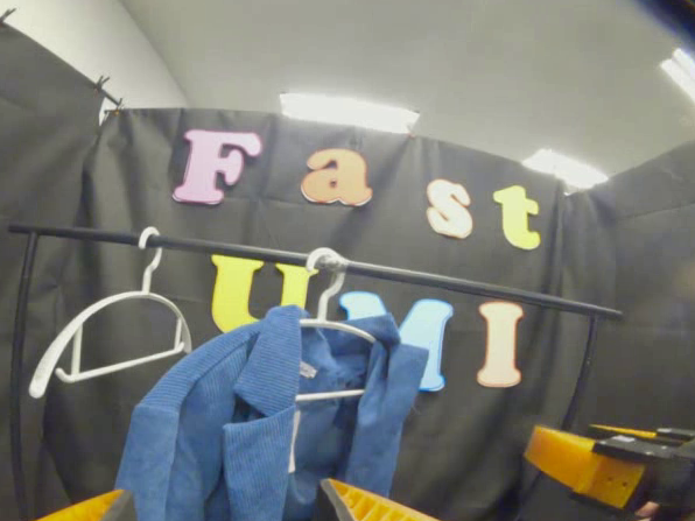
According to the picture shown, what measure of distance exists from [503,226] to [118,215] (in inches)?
53.91

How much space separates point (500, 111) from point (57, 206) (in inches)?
129.27

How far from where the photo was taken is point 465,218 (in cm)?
129.3

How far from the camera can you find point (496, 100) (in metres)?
2.698

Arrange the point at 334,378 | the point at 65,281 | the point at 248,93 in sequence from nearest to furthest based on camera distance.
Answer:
the point at 334,378 → the point at 65,281 → the point at 248,93

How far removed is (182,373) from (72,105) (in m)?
1.347

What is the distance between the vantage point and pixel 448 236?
1.263m

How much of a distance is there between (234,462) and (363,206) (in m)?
1.072

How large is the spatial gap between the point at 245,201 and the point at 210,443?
103.8 cm

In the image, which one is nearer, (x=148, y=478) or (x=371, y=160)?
(x=148, y=478)

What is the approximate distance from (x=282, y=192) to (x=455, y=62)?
2122mm

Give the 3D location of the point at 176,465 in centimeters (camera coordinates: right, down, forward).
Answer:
(-15.9, 23.9, 29.4)

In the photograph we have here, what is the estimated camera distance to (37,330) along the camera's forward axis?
0.793m

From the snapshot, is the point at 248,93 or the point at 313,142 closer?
the point at 313,142

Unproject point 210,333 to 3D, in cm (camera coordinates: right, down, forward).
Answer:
(-41.7, 25.8, 106.7)

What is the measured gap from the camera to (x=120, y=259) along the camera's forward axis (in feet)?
3.375

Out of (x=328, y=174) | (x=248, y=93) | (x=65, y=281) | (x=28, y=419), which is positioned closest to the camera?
(x=28, y=419)

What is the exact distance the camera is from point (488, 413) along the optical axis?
1085mm

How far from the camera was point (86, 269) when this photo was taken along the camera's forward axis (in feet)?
3.207

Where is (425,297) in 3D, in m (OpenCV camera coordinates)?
(0.253, 0.127, 1.174)

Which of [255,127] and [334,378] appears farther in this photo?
[255,127]

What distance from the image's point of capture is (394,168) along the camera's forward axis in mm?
1330

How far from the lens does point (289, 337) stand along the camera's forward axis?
14.56 inches
